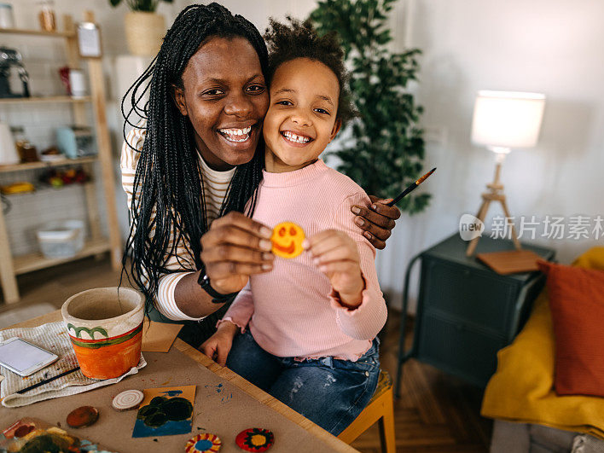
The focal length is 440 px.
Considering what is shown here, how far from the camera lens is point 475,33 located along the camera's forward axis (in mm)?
2070

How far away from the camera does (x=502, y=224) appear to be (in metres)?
2.17

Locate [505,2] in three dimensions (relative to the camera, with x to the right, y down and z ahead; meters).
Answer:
(0.91, -1.01, 1.97)

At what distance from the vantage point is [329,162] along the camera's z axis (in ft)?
9.13

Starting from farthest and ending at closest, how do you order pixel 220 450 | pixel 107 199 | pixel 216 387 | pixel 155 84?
1. pixel 107 199
2. pixel 155 84
3. pixel 216 387
4. pixel 220 450

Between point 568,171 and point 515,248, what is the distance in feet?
1.38

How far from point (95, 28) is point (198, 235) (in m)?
2.42

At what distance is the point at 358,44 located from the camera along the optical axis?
2.02 metres

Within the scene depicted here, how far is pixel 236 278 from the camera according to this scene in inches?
30.5

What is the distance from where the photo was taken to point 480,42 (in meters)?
2.06

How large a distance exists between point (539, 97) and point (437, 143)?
61cm

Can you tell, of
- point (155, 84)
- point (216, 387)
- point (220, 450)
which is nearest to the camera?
point (220, 450)

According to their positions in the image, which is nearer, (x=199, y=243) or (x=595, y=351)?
(x=199, y=243)

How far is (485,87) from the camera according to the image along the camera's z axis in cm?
210

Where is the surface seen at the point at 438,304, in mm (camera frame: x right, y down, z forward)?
(608, 351, 1959)

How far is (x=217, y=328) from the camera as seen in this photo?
1.14 m

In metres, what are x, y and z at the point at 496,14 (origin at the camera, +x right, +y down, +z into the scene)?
(0.89, -0.97, 2.00)

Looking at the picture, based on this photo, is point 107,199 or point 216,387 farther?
point 107,199

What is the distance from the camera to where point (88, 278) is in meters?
3.16

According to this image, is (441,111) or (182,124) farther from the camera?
(441,111)

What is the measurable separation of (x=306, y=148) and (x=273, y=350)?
482 mm

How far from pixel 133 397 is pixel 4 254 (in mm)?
2495

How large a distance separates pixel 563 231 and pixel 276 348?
5.35 ft
